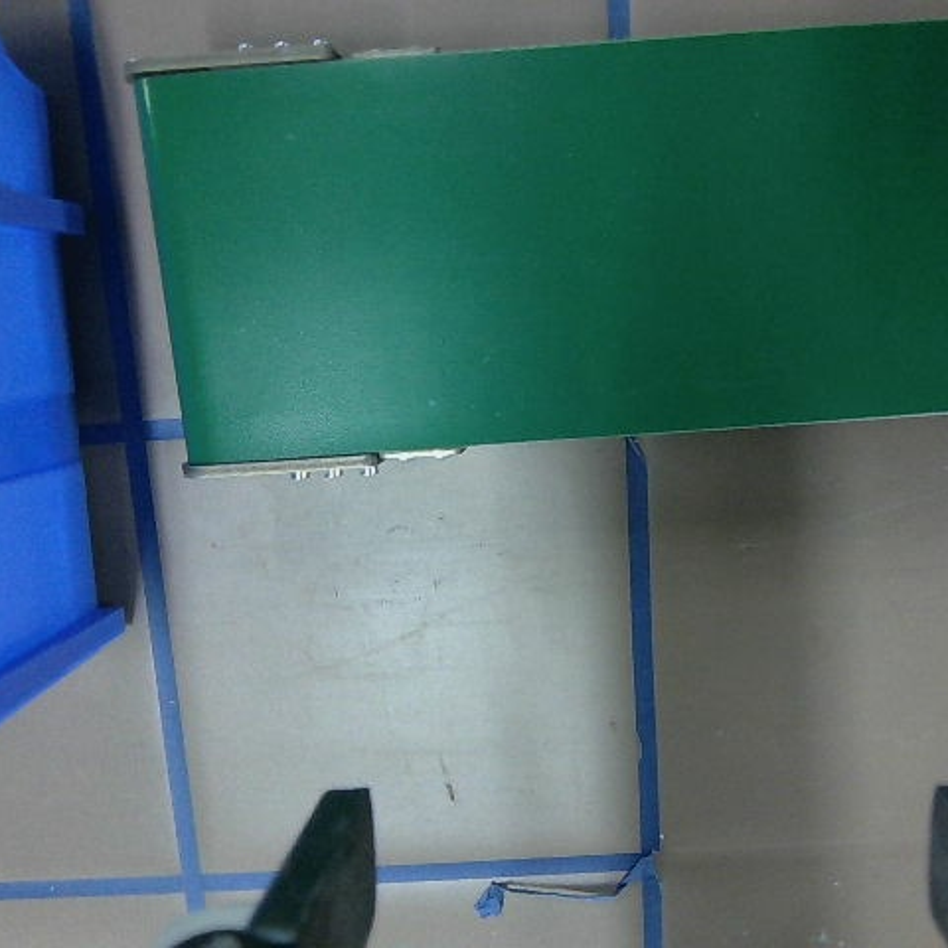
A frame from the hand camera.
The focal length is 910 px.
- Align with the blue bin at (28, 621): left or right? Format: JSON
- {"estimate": "left"}
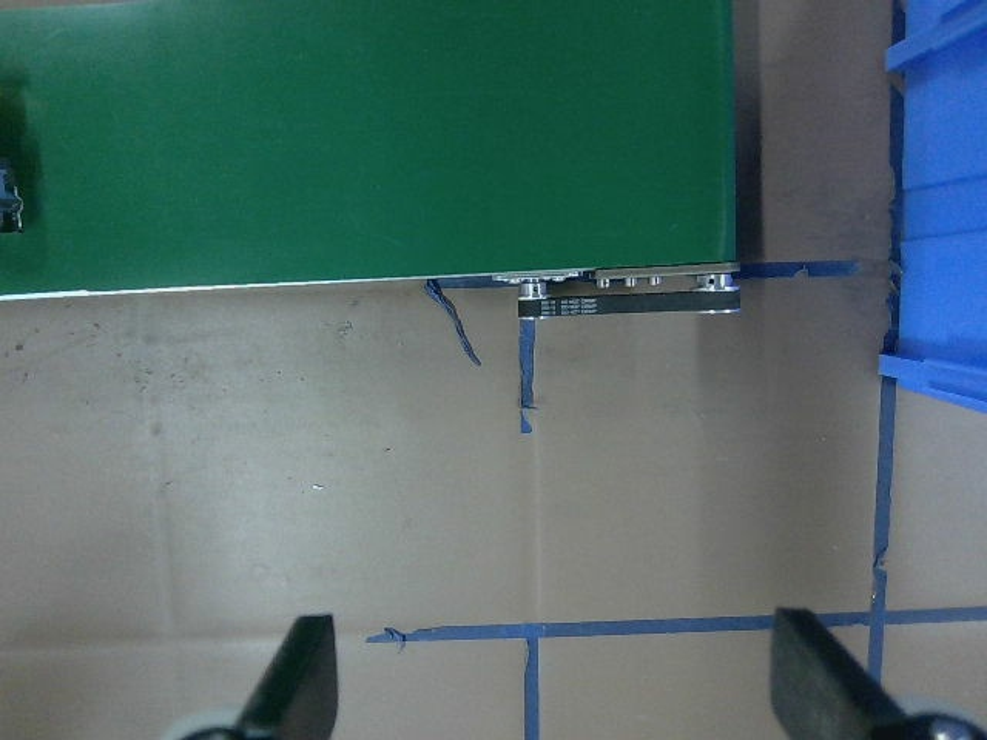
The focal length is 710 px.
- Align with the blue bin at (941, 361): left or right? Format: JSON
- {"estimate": "right"}
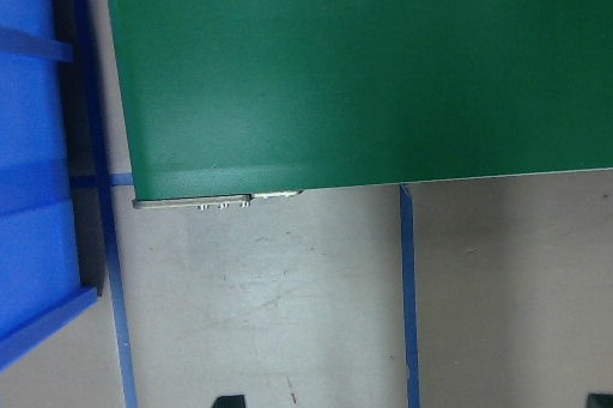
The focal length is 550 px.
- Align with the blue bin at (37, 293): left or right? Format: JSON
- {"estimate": "left"}
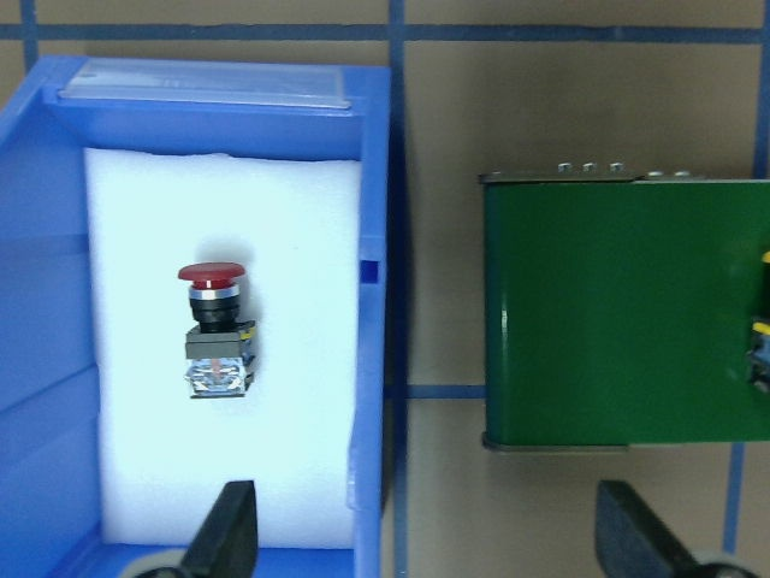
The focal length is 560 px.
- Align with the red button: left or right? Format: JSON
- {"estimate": "left"}
